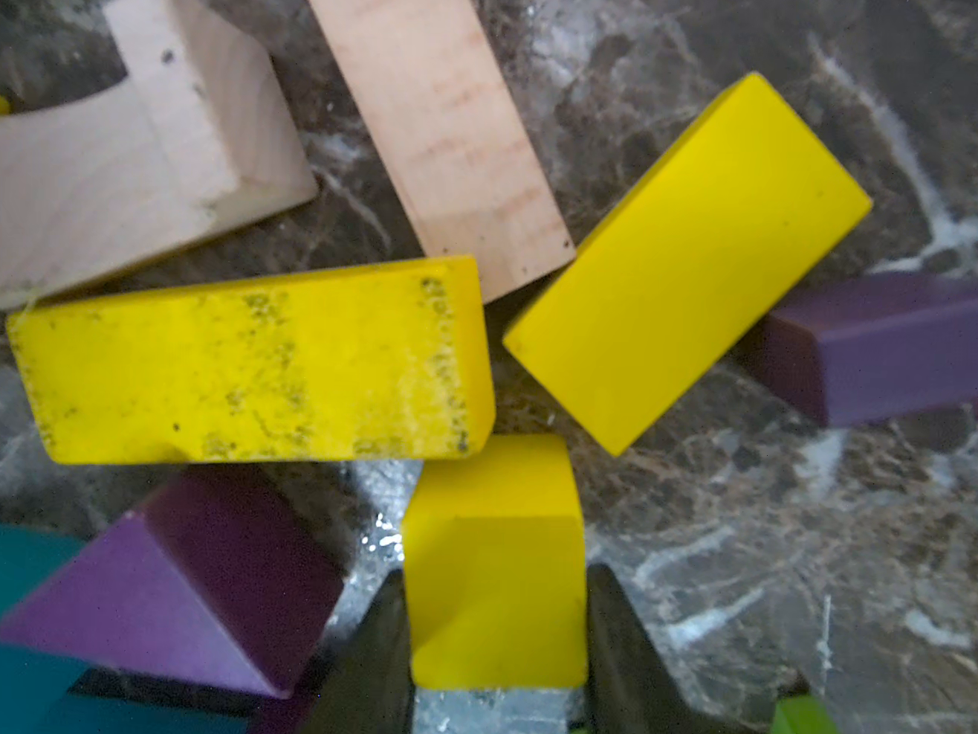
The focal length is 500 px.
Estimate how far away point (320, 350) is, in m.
0.08
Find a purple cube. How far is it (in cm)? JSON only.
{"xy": [885, 344], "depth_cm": 7.3}
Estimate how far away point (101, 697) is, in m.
0.13
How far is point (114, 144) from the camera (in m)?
0.09
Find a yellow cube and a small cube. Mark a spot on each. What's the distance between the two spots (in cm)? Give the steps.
Yellow cube: at (747, 202), depth ≈ 8.5 cm
Small cube: at (325, 366), depth ≈ 8.2 cm
Gap in the image plane ≈ 7.5 cm
Depth gap = 8.5 − 8.2 = 0.3 cm
Straight-line distance = √(gap in the image plane² + depth gap²) = √(7.5² + 0.3²) = 7.5 cm
